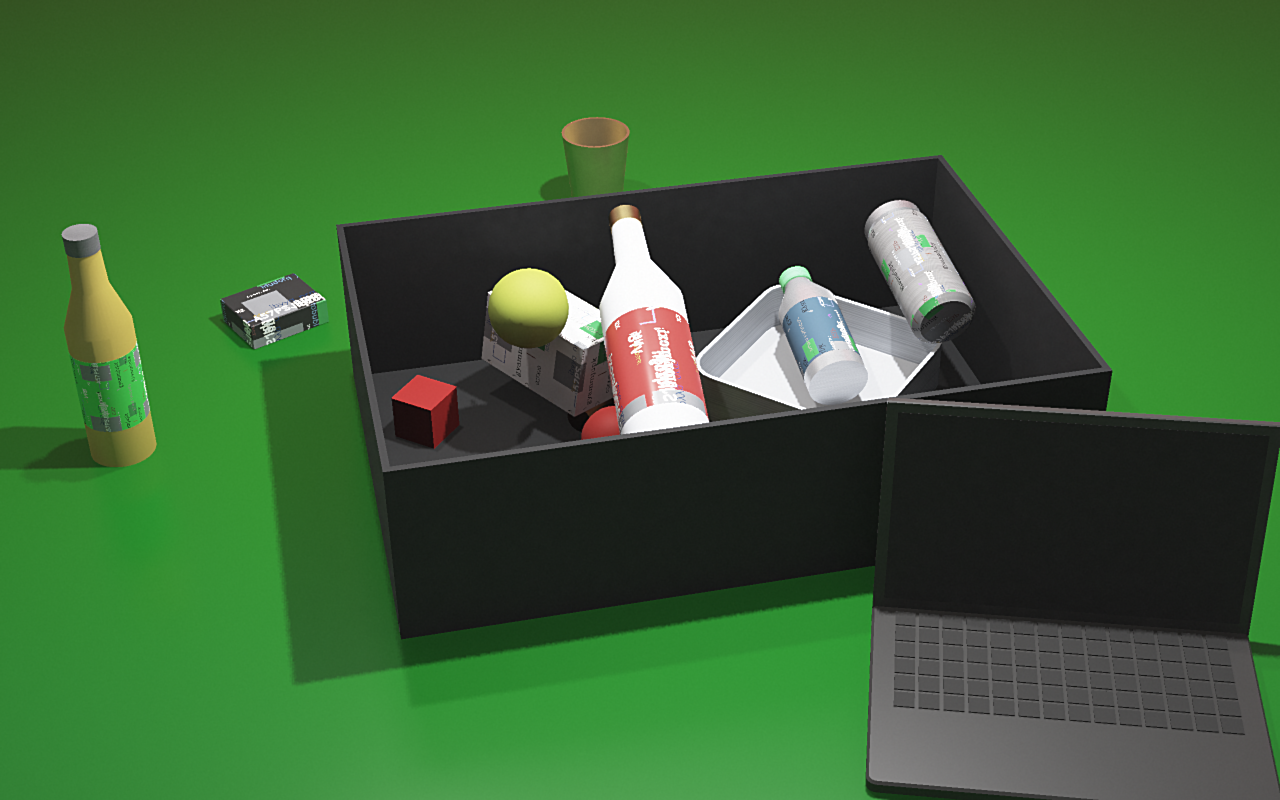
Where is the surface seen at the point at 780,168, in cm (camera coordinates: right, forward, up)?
(16.6, 220.0, 27.3)

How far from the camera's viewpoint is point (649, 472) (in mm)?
1483

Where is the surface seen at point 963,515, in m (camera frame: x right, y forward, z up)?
(0.259, 1.489, -0.092)

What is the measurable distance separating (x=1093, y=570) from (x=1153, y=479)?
91mm

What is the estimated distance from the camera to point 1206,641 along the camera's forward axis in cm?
149.0

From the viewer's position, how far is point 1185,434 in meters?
1.438

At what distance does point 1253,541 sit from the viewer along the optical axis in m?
1.467

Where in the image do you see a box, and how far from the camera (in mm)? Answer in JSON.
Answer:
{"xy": [274, 310], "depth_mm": 1894}

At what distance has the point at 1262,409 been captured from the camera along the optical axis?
1780 mm

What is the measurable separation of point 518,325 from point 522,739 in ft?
1.299

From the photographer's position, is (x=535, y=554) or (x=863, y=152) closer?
(x=535, y=554)

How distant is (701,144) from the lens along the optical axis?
7.393 ft

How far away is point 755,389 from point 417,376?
31.9 centimetres

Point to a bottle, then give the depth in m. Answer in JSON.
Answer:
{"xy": [647, 337], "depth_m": 1.590}

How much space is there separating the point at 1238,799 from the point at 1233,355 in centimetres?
62.7

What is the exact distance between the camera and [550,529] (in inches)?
58.76

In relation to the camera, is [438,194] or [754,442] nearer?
[754,442]

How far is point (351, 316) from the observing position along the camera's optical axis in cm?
166.4

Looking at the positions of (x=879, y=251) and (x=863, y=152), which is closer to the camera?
(x=879, y=251)
